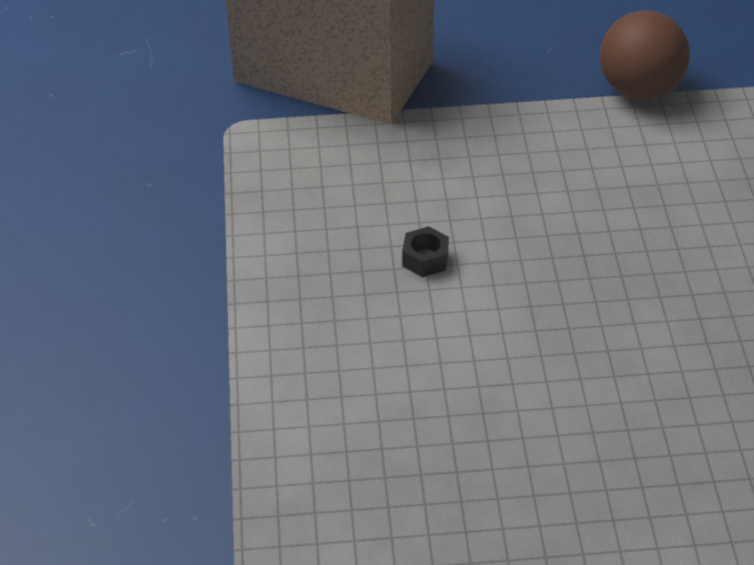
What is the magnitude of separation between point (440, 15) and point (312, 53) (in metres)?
0.101

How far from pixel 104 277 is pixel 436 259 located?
14.6cm

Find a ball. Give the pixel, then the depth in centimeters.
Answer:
(645, 55), 72.2 centimeters

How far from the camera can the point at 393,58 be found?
28.22 inches

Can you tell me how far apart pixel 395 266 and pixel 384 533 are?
0.462 feet

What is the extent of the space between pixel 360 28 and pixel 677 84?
0.510 ft

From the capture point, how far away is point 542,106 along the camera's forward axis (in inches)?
29.55

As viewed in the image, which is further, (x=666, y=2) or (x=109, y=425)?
(x=666, y=2)

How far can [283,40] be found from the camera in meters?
0.733

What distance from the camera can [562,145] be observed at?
731 mm

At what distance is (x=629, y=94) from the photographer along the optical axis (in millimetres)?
739

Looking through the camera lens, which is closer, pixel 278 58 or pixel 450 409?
pixel 450 409

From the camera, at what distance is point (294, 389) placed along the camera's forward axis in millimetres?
629

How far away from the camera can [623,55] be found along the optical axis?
726 mm

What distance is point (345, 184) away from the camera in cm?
71.4

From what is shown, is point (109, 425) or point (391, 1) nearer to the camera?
point (109, 425)

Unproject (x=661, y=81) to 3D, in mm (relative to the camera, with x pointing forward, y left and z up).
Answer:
(728, -134, 95)

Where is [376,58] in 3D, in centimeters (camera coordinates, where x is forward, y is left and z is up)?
(71.7, 0.0, 10.4)
